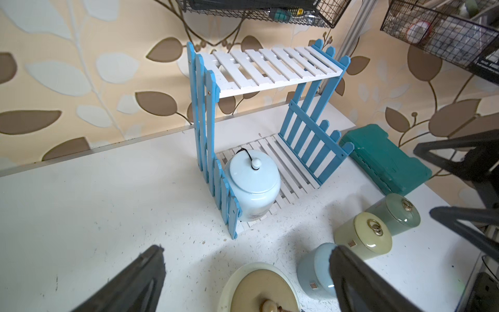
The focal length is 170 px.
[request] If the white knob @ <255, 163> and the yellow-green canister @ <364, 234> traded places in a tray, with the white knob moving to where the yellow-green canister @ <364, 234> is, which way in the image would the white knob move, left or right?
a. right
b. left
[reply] a. right
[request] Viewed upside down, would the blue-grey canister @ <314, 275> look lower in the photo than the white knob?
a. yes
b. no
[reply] b. no
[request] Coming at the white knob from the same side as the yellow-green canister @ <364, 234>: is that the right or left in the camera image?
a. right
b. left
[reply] a. right
